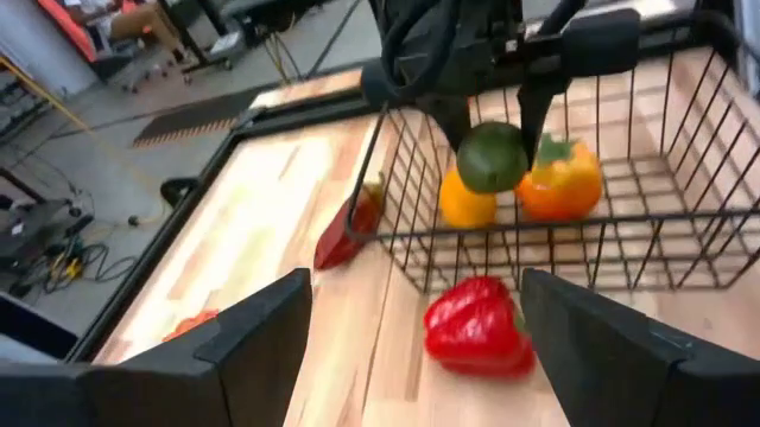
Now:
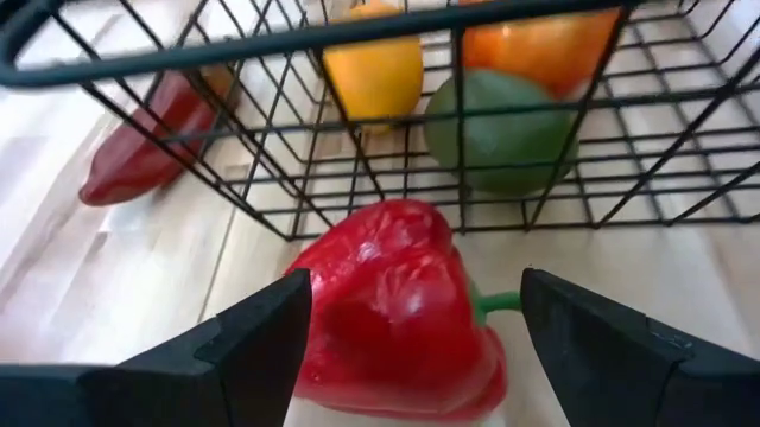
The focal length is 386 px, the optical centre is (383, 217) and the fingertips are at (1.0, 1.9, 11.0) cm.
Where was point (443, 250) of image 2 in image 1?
[504, 298]
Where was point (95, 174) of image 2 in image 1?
[319, 255]
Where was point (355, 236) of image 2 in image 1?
[461, 292]
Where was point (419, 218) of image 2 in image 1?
[493, 284]
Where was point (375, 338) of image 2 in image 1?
[470, 336]
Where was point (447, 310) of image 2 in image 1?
[505, 322]
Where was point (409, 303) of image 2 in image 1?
[487, 320]
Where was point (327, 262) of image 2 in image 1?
[447, 304]
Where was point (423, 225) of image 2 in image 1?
[494, 288]
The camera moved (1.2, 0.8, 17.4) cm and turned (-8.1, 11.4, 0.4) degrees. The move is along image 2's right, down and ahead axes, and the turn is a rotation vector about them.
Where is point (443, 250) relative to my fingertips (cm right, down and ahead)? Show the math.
Same point in image 1: (504, 298)
Lens distortion: small, but the point shifts too little to triangulate reliably
Depth by eye ≈ 11.1 cm
Right of the camera = (x - centre x) · depth / focal length = (443 - 383) · 11.1 / 386 = 1.7 cm
Down from the camera = (y - centre y) · depth / focal length = (250 - 217) · 11.1 / 386 = 0.9 cm
Offset = (right, down, depth) - fingertips = (1.7, 0.9, 11.1) - (1.0, 1.9, 11.0) = (0.7, -1.0, 0.1) cm
Between the fingers? yes
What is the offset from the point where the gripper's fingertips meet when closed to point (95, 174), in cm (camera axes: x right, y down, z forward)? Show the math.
Same point in image 1: (319, 255)
Lens distortion: small
Corrected for the turn = (319, 255) rotated by (8.1, -11.4, -0.4) degrees = (237, 201)
Parallax in x = 237 - 95 = 142 px
Pixels from centre = 237 - 383 = -146 px
Depth = (focal length · move right - pixels from centre · move ahead) / parallax = (386 · 1.2 - (-146) · 17.4) / 142 = (463.2 - (-2540.4)) / 142 = 3003.6 / 142 = 21.2 cm
Right of the camera ≈ -16.1 cm
Down from the camera ≈ -2.3 cm
Offset = (right, down, depth) - fingertips = (-16.1, -2.3, 21.2) - (1.0, 1.9, 11.0) = (-17.1, -4.2, 10.2) cm
Between the fingers? no
